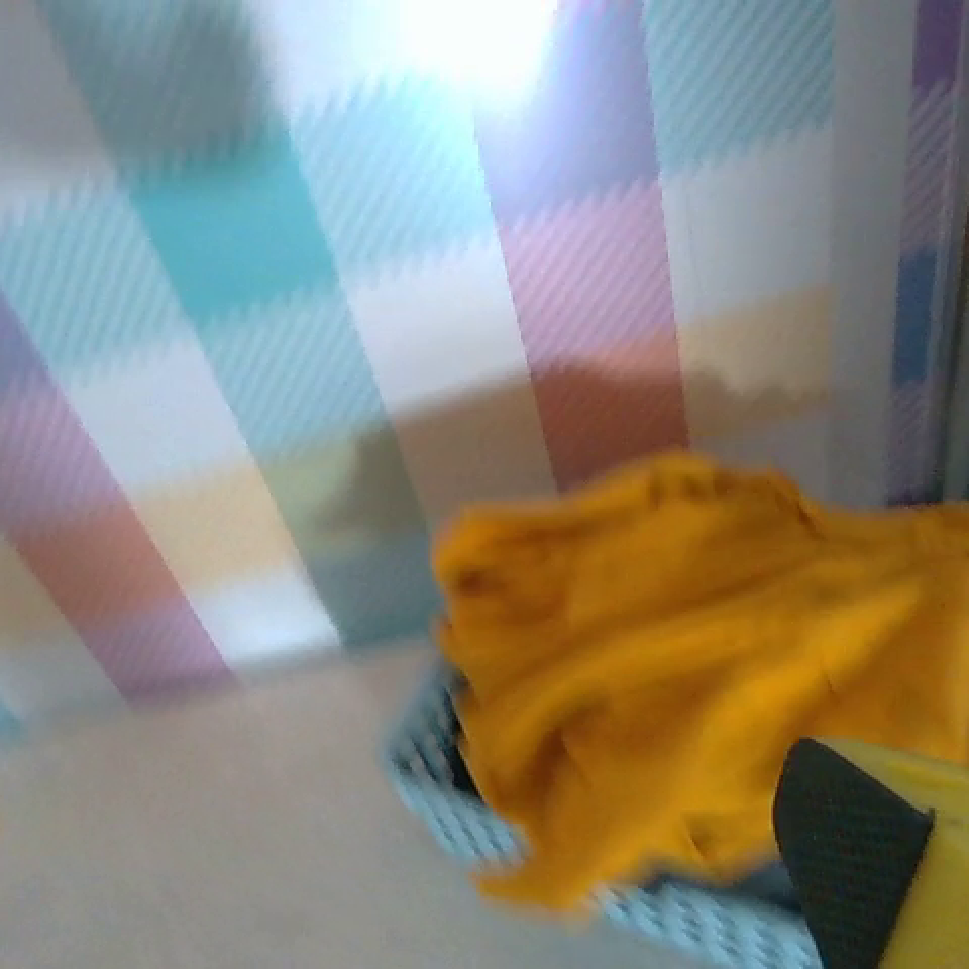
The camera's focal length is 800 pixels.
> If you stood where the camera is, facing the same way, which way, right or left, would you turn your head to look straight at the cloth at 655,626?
Right.
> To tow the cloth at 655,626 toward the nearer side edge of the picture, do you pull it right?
Yes.
